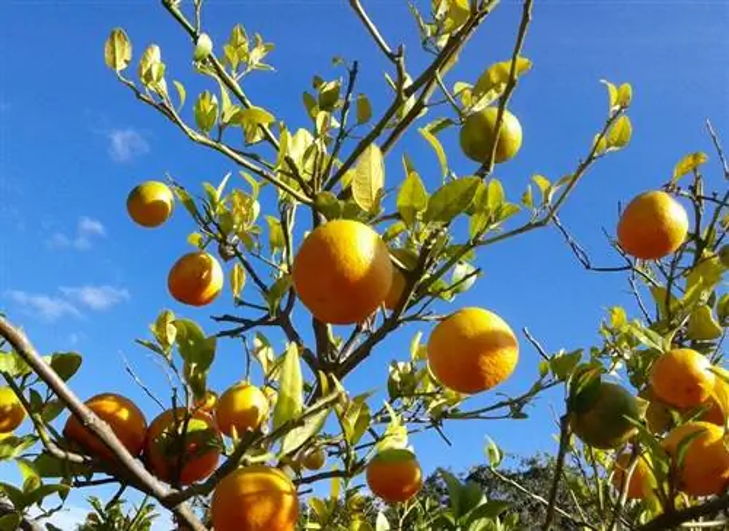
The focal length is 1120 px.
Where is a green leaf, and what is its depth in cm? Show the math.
Position in the image: (289, 388)
Edges: (285, 422), (295, 343)
Apparent span = sqrt((295 - 285)^2 + (422 - 343)^2) = 80 px
Real span: about 5.5 cm
Distance = focal length * real span / apparent span = 1120 * 5.5 / 80 = 77.0 cm
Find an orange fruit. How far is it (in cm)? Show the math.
Position in the image: (343, 272)
Edges: (333, 323), (352, 221)
Apparent span = sqrt((352 - 333)^2 + (323 - 221)^2) = 104 px
Real span: about 7.6 cm
Distance = focal length * real span / apparent span = 1120 * 7.6 / 104 = 81.8 cm
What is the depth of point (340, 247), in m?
0.808
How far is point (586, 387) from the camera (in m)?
0.885
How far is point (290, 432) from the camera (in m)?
0.766
